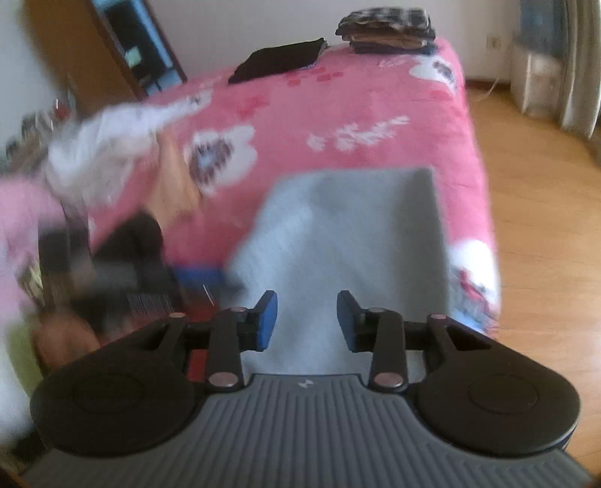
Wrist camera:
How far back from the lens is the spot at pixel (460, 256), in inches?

10.3 in.

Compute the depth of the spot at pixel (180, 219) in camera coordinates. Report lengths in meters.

0.436 m.

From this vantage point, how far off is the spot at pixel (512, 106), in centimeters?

109.8 cm.

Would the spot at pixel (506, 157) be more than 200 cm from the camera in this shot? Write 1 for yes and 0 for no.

0

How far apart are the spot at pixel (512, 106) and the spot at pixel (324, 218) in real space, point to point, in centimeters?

152.8 cm.

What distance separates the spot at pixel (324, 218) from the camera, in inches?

12.8 in.

